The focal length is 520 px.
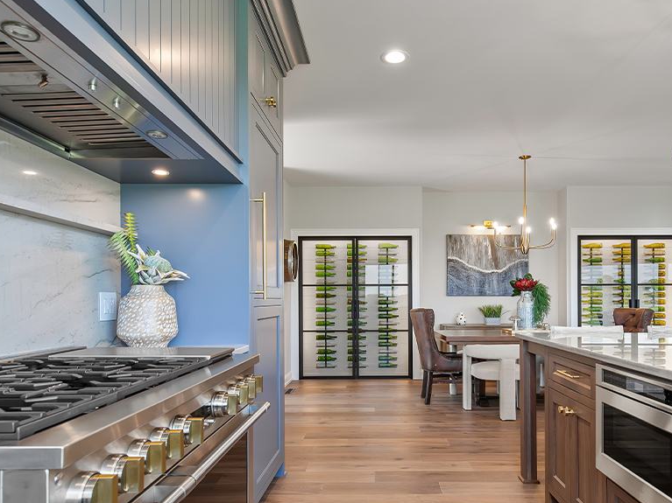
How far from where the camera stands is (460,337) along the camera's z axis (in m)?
5.03

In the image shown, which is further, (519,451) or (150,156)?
(519,451)

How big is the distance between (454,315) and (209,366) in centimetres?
581

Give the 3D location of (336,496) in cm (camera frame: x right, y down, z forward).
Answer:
(0, 131, 269)

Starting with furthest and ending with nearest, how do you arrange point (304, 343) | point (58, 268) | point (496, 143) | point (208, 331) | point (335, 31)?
point (304, 343), point (496, 143), point (335, 31), point (208, 331), point (58, 268)

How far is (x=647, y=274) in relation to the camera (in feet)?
21.8

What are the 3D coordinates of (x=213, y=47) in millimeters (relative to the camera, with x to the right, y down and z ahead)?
(-456, -766, 2062)

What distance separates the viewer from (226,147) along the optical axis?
2.17 meters

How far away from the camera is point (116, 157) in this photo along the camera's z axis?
198 cm

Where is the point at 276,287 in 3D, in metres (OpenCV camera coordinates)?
(-0.33, 0.21, 2.97)

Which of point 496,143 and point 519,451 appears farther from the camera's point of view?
point 496,143

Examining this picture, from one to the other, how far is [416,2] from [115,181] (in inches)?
65.7

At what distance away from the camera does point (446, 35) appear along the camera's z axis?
2.94 metres

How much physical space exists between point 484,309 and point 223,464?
5.92 metres

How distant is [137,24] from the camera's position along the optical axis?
1399mm

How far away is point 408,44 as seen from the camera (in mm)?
3061

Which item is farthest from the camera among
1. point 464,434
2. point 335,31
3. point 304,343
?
point 304,343

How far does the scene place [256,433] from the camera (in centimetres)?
244

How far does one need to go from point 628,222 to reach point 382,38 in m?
5.11

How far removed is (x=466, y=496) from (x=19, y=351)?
7.17 feet

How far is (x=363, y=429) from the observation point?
413 cm

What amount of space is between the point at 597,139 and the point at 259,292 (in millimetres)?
3766
